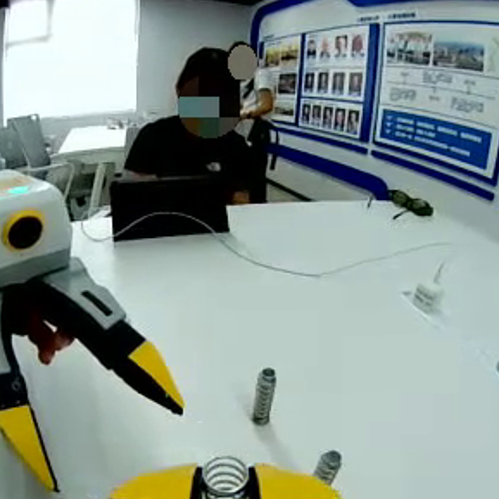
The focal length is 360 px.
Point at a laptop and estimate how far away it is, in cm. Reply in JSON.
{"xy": [138, 197], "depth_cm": 62.1}
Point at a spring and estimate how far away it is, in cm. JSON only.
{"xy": [223, 473], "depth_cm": 11.3}
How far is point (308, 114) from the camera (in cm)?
335.9
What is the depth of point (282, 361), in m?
0.383
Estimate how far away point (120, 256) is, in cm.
59.9
